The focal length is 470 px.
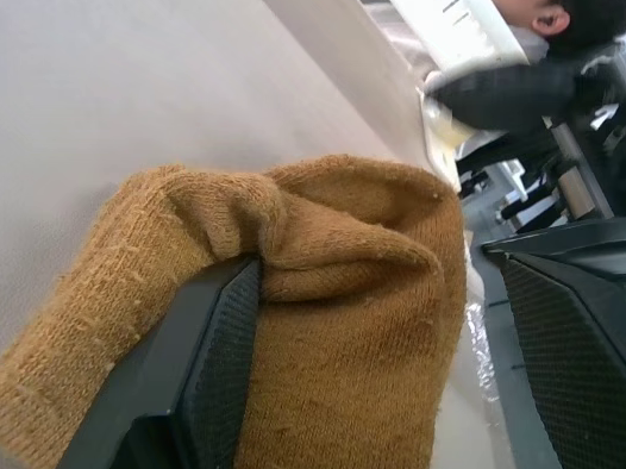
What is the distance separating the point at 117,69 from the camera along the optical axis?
0.137 m

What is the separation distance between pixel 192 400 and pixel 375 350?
45 mm

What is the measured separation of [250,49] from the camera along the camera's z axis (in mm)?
219

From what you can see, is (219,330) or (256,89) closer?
(219,330)

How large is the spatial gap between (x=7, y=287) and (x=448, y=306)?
8.4 cm

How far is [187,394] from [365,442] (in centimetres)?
3.7

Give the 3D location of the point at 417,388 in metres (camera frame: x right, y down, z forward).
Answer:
(0.021, 0.031, 0.093)

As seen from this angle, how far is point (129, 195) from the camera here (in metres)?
0.096

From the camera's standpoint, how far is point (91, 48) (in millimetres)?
133

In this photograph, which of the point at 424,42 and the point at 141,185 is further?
the point at 424,42

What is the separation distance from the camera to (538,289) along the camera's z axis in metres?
0.085

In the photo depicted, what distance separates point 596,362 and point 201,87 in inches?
5.85

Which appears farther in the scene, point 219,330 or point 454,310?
point 454,310

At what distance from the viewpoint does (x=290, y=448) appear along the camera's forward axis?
82 millimetres

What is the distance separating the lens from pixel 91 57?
13.1cm

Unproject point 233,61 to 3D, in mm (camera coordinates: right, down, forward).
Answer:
(-33, -73, 198)

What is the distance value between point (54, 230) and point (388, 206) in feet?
0.230

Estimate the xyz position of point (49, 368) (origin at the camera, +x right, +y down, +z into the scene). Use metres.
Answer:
(-0.038, 0.019, 0.069)

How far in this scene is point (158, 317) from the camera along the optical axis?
0.077 meters

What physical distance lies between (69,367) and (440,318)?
0.225 feet

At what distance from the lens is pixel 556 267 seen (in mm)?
85

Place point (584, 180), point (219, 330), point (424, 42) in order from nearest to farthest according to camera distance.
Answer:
point (219, 330)
point (584, 180)
point (424, 42)

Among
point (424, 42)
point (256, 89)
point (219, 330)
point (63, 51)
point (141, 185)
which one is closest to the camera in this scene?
point (219, 330)
